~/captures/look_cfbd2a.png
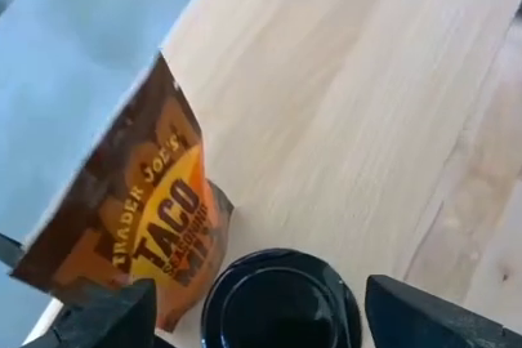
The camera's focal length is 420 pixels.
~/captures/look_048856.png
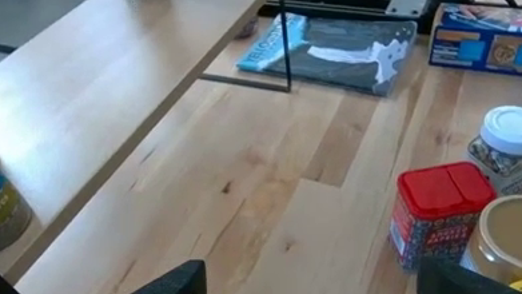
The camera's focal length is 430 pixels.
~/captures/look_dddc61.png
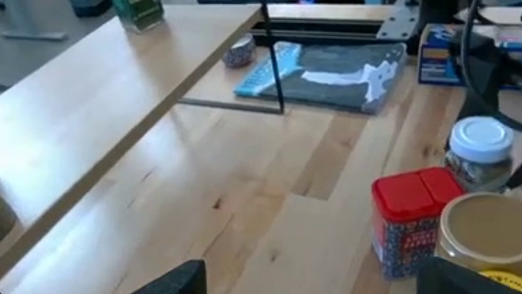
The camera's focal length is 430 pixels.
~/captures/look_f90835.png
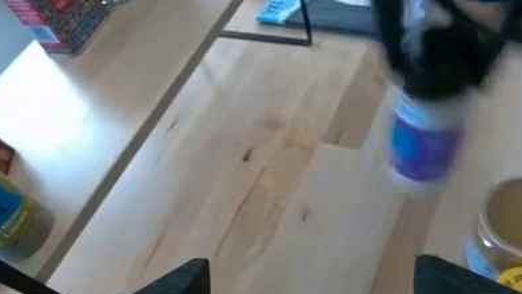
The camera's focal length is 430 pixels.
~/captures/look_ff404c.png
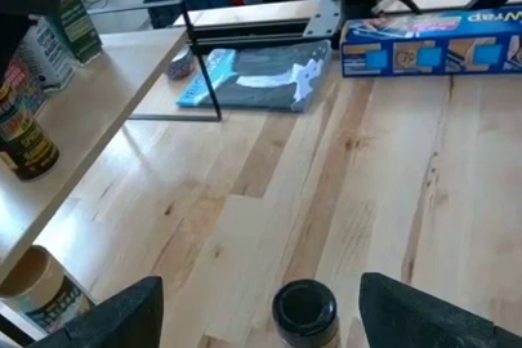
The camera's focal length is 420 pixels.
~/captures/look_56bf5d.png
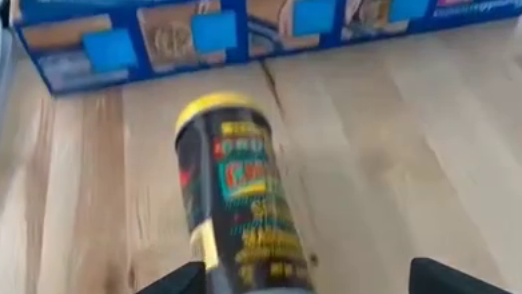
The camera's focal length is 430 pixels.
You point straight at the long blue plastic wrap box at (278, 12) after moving 4 millimetres to the left and 74 millimetres up.
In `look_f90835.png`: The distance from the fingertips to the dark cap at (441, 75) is 160 millimetres.
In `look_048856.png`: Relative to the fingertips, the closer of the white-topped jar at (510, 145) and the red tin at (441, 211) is the red tin.
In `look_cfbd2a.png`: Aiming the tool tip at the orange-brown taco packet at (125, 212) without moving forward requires 40 millimetres to the left and 12 millimetres up.
